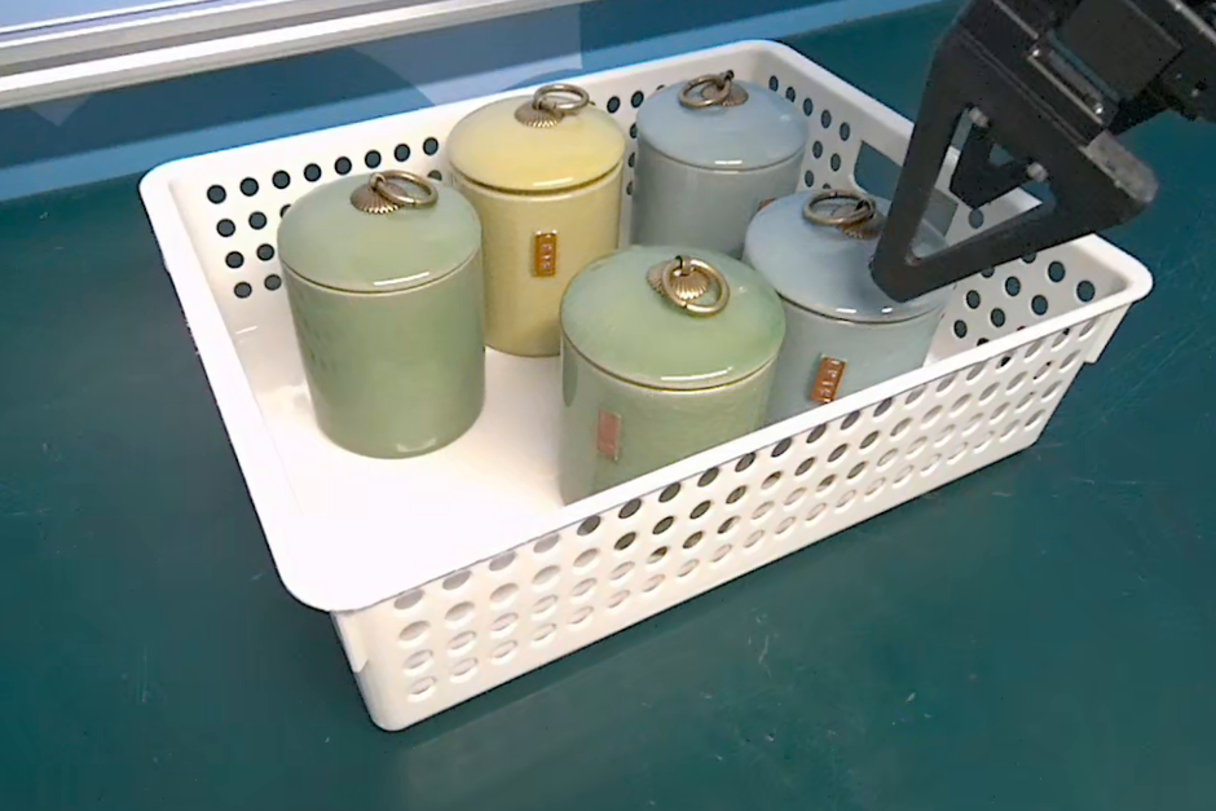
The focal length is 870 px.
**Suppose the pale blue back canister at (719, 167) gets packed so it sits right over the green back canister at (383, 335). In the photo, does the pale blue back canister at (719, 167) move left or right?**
left

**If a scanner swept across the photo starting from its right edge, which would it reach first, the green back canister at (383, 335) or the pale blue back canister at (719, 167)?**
the pale blue back canister

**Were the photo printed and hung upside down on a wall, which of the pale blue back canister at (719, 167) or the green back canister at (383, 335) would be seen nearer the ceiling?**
the green back canister

